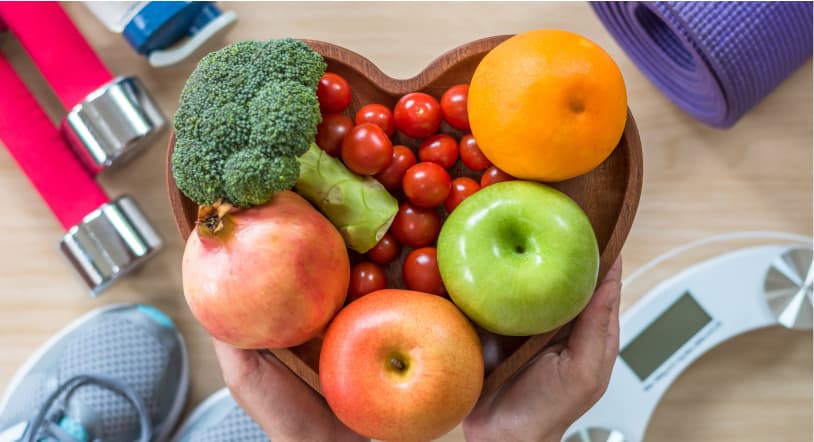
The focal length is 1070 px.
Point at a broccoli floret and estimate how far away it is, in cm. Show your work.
Location: (246, 121)
Opposite edges: (198, 203), (296, 41)
Span in pixels = sqrt((296 - 198)^2 + (203 - 41)^2) = 189 px
Physical span ≈ 9.3 cm
Distance from the camera = focal length * physical span / span in pixels = 1070 * 9.3 / 189 = 52.7 cm
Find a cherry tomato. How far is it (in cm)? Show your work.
Location: (366, 149)
Opposite edges: (356, 126), (376, 173)
Span in pixels = sqrt((376 - 356)^2 + (173 - 126)^2) = 51 px
Physical span ≈ 2.6 cm
Distance from the camera = focal length * physical span / span in pixels = 1070 * 2.6 / 51 = 54.5 cm
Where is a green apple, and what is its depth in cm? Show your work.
Location: (518, 257)
Opposite edges: (440, 235), (594, 281)
Span in pixels = sqrt((594 - 440)^2 + (281 - 235)^2) = 161 px
Physical span ≈ 7.9 cm
Distance from the camera = focal length * physical span / span in pixels = 1070 * 7.9 / 161 = 52.5 cm
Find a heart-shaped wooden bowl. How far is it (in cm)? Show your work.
Location: (439, 76)
Opposite edges: (171, 140), (631, 220)
Span in pixels = sqrt((631 - 171)^2 + (220 - 140)^2) = 467 px
Physical span ≈ 25.2 cm
Distance from the camera = focal length * physical span / span in pixels = 1070 * 25.2 / 467 = 57.7 cm
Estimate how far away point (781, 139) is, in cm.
72.5
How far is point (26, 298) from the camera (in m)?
0.709
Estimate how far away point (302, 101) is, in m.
0.517
